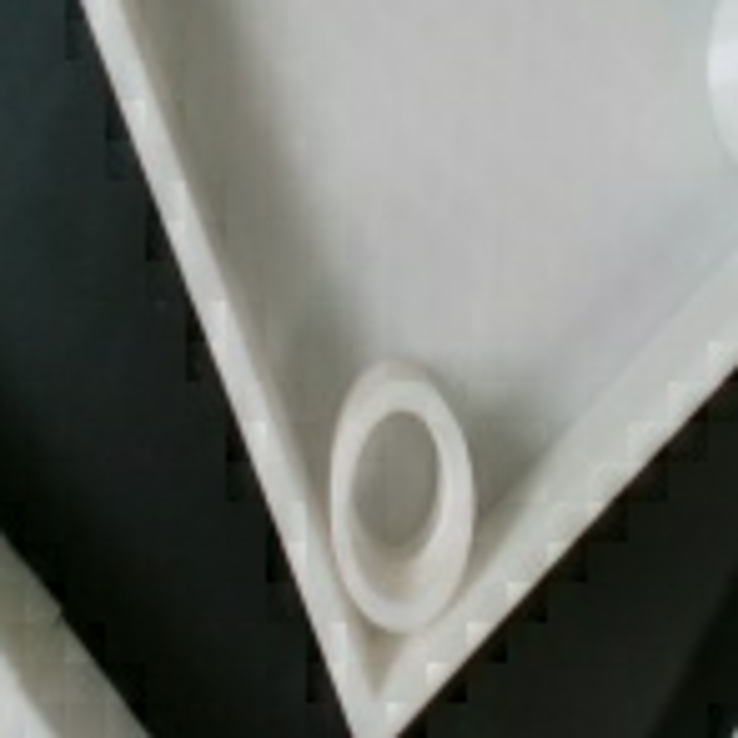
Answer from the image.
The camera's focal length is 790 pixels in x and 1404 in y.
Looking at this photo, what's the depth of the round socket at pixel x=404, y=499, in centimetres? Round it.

20 centimetres

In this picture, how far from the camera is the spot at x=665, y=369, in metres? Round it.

0.19 metres

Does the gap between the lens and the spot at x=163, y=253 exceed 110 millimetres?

yes

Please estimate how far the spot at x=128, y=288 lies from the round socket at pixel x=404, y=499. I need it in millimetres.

73 millimetres

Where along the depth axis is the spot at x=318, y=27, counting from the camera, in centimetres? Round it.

19 centimetres

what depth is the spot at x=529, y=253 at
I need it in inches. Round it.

8 inches

